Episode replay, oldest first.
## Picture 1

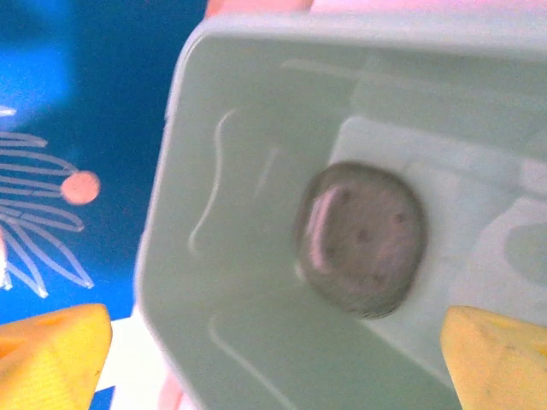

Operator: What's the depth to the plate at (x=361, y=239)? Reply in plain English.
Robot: It's 34.6 cm away.
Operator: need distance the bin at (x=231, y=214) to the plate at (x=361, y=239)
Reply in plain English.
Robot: approx 13.5 cm
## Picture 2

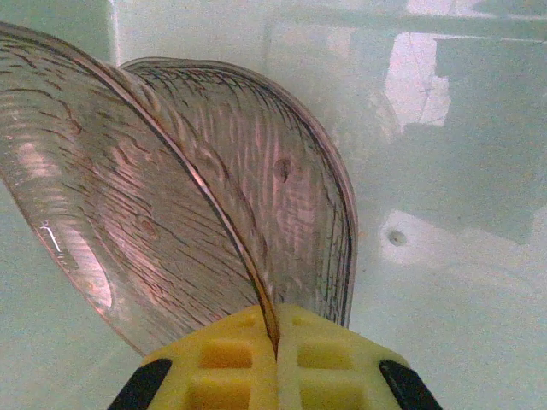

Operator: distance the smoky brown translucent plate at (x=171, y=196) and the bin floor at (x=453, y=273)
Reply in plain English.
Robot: About 10.8 cm apart.
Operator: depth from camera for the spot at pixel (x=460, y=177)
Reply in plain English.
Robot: 11.2 cm, roughly.
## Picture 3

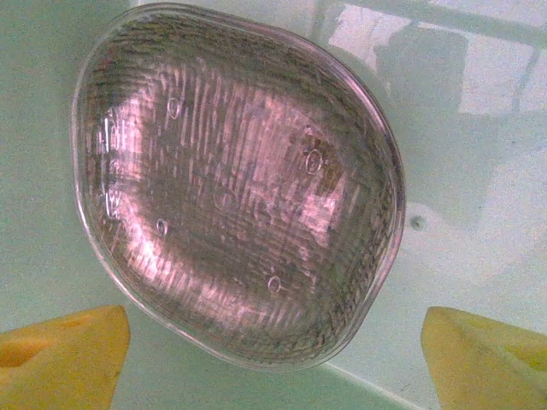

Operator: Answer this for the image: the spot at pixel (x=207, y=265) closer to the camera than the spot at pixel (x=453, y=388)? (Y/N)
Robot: N
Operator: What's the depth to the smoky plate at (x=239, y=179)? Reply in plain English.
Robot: It's about 14.1 cm away.
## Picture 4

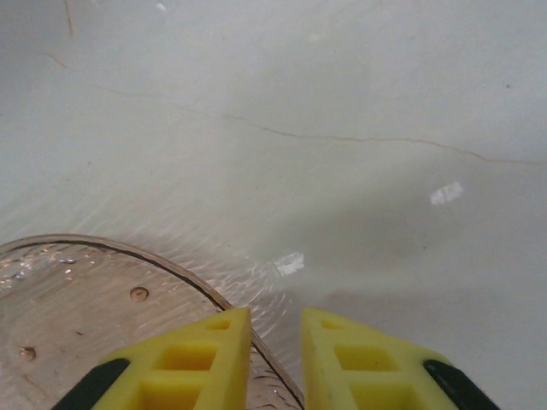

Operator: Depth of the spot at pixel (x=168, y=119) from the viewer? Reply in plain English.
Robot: I'd say 9.6 cm.
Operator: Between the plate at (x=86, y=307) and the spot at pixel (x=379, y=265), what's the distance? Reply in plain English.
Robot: About 10.6 cm apart.
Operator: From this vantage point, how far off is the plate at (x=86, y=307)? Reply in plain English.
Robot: It's 12.3 cm away.
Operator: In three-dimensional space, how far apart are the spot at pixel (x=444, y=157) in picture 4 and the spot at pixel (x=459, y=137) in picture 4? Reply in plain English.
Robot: Somewhere around 0.6 cm.
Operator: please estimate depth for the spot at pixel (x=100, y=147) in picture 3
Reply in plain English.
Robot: That's 15.8 cm.
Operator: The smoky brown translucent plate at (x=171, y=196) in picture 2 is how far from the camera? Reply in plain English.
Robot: About 12.1 cm.
